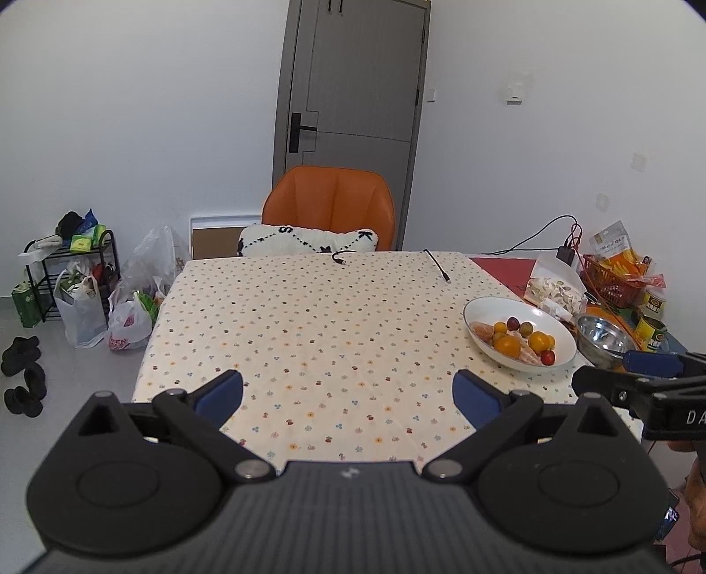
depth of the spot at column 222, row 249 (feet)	6
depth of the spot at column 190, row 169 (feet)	5
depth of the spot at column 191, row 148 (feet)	5
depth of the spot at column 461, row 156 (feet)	5
